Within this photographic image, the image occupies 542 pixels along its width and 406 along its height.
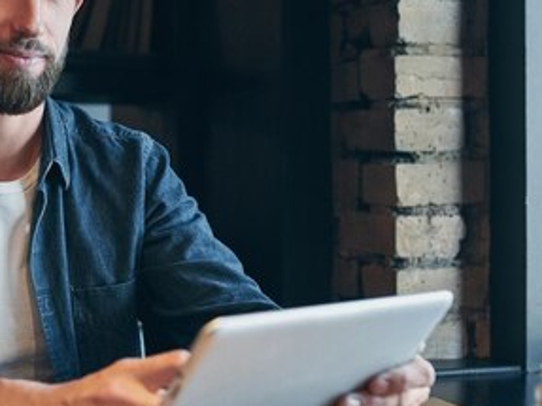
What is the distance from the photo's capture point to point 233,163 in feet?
9.22

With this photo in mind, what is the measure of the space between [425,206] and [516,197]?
168mm

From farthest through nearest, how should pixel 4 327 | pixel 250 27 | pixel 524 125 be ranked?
pixel 250 27
pixel 524 125
pixel 4 327

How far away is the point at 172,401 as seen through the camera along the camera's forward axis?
0.90 meters

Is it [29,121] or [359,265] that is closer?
[29,121]

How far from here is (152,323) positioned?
5.74 feet

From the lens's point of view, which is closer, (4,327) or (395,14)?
(4,327)

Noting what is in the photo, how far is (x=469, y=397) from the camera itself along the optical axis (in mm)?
1807

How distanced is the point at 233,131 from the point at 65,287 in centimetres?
123

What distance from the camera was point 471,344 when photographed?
2.30m

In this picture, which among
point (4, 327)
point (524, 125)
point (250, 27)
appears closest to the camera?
point (4, 327)

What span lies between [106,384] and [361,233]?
138 cm

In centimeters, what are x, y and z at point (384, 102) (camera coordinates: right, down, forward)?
(22, -19, 228)

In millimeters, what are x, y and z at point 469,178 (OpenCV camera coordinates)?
(376, -47, 2282)

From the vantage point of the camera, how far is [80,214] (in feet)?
5.49

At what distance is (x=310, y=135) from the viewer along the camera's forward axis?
253 centimetres

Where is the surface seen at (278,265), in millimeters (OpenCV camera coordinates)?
(16, 134, 2543)

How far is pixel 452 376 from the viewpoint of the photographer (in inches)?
83.8

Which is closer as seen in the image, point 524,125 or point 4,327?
point 4,327

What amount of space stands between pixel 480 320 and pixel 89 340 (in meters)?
0.92

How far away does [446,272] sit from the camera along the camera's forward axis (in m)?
2.28

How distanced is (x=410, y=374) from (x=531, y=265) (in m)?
1.08

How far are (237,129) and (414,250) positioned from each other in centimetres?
69
